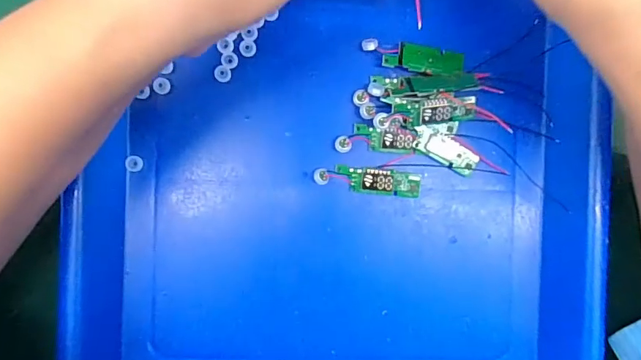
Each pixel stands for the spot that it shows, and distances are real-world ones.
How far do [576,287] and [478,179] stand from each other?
0.07 m

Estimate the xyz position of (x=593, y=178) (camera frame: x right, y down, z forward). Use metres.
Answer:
(0.128, -0.001, 0.210)

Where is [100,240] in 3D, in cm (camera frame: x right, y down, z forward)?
(-10.2, 2.8, 20.7)

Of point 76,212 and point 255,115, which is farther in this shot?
point 255,115

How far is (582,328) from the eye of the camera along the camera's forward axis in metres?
0.21

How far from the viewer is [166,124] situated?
0.22 meters

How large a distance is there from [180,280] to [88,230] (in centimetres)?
4.9

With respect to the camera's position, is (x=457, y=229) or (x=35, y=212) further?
(x=457, y=229)

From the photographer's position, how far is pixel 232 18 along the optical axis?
13.9 centimetres

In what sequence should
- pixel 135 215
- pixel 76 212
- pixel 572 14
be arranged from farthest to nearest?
pixel 135 215, pixel 76 212, pixel 572 14

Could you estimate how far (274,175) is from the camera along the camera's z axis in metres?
0.22

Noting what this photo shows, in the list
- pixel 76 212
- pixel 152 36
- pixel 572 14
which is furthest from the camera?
pixel 76 212

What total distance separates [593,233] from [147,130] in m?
0.22

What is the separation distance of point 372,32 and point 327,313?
143mm

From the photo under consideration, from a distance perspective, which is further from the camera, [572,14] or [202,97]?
[202,97]

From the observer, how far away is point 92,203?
0.667ft

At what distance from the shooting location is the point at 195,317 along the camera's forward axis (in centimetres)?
22.3

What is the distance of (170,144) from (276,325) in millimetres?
105

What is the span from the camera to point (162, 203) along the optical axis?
22.2 cm

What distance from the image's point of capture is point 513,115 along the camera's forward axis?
23.2cm

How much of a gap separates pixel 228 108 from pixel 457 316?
6.21 inches

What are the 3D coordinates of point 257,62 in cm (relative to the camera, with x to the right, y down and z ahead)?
(-3.1, -5.8, 22.1)

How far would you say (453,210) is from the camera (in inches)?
8.99
